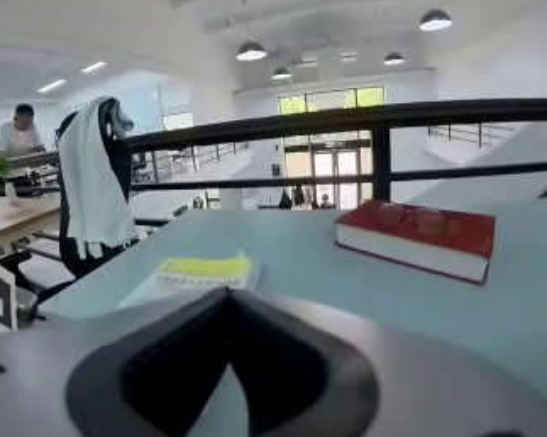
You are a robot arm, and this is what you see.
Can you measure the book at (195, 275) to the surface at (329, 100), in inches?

My estimate is 240.1 in.

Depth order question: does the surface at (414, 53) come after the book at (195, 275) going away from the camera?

yes

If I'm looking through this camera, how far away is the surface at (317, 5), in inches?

Around 153.8 in.

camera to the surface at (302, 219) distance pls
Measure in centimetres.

It's about 66.9 cm away.

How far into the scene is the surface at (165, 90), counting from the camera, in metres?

Looks like 4.472 m.

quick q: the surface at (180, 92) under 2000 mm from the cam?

no

